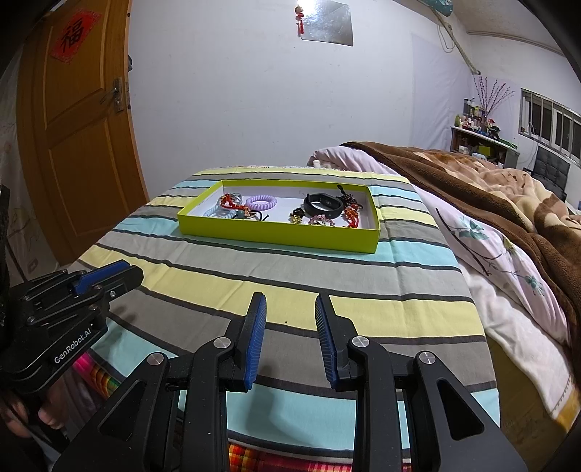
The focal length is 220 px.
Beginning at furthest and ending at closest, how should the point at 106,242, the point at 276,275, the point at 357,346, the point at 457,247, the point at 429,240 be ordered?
1. the point at 457,247
2. the point at 106,242
3. the point at 429,240
4. the point at 276,275
5. the point at 357,346

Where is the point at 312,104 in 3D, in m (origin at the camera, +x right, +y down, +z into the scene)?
(0.157, -0.933, 1.277)

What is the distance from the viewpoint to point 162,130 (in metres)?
1.11

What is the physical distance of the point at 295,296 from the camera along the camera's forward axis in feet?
0.70

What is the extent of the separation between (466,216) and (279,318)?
535mm

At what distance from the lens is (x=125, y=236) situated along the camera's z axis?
12.69 inches

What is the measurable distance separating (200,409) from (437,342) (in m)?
0.19

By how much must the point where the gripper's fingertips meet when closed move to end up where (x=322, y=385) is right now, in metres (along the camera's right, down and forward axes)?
(0.024, 0.066, 0.008)

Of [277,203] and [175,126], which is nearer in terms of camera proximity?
[277,203]

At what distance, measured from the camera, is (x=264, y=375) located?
146 mm

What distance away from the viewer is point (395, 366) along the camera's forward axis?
0.07 meters

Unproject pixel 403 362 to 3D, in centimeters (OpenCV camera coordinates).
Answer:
(4.3, 4.5, 6.8)

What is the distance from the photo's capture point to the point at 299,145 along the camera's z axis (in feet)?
4.65

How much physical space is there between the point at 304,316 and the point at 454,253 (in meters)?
0.42

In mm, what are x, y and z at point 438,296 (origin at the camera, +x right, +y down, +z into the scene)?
(159, 56, 194)

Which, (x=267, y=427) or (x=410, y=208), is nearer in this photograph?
(x=267, y=427)

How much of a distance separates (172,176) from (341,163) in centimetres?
111.4

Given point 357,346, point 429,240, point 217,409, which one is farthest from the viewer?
point 429,240

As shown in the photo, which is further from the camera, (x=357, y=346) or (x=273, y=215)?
(x=273, y=215)

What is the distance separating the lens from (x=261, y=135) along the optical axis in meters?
1.31

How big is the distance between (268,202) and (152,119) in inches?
49.67

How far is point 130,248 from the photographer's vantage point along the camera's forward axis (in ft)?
0.96

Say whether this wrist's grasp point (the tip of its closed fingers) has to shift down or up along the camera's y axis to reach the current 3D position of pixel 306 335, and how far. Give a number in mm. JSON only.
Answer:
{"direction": "down", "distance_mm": 40}

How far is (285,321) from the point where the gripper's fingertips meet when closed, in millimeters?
69

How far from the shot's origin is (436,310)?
0.592 feet

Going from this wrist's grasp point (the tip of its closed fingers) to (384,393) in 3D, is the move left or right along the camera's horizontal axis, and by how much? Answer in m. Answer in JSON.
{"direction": "right", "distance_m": 0.027}

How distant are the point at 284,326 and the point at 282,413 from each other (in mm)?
78
